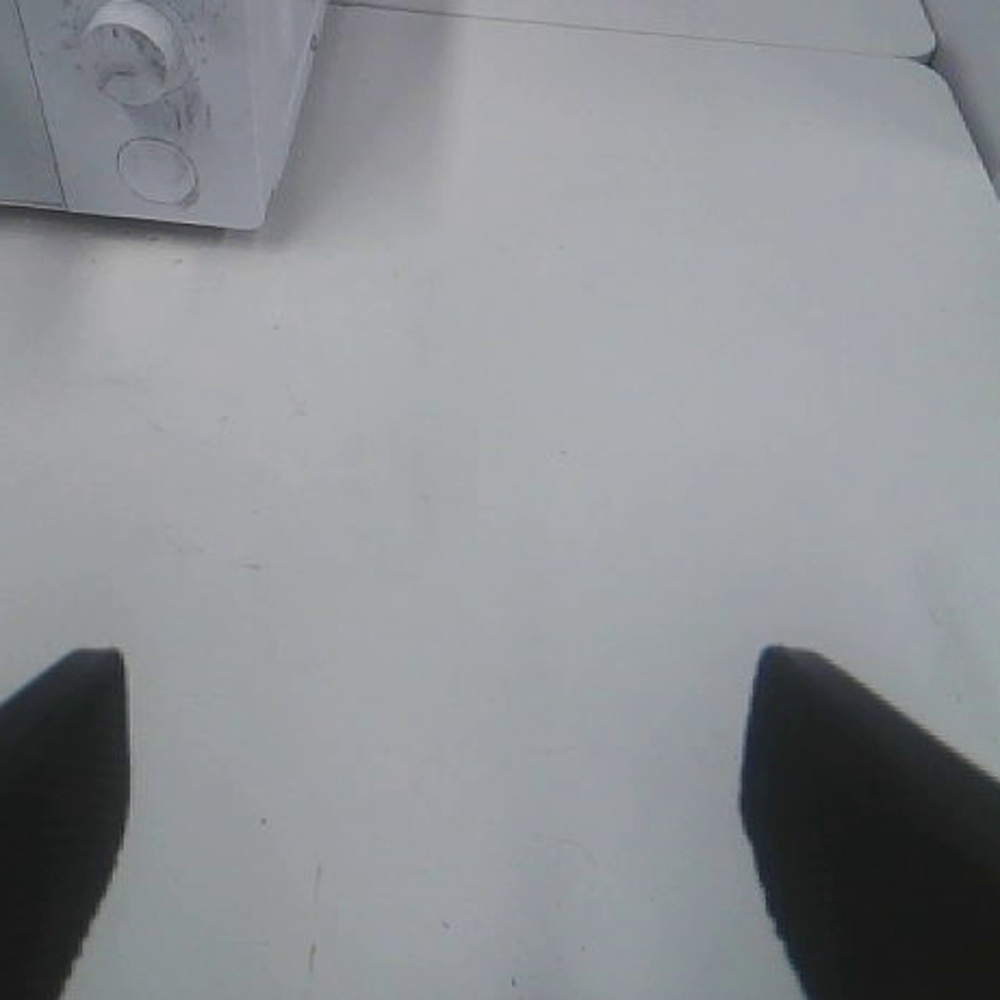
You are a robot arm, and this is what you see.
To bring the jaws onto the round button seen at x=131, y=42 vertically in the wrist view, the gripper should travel 2.6 in up.
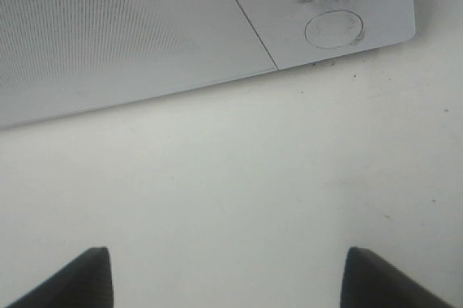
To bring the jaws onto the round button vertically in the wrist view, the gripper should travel 2.5 in up.
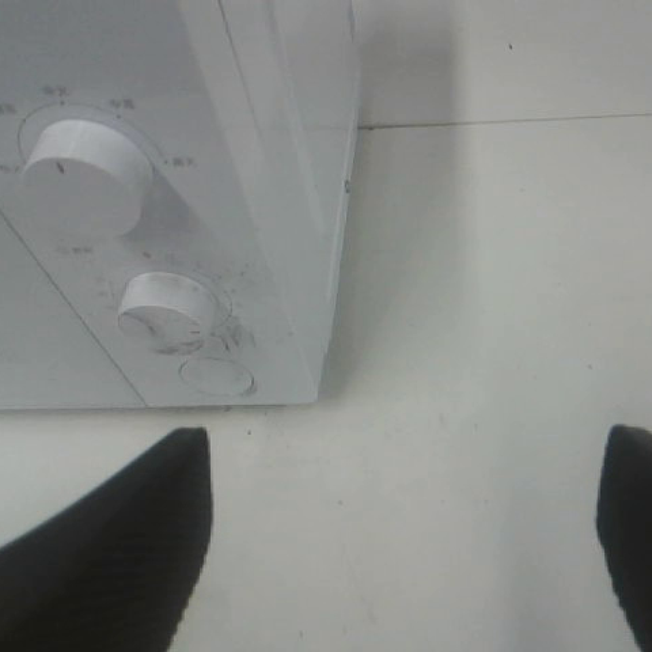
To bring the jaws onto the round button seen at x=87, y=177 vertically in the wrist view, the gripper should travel 1.2 in up.
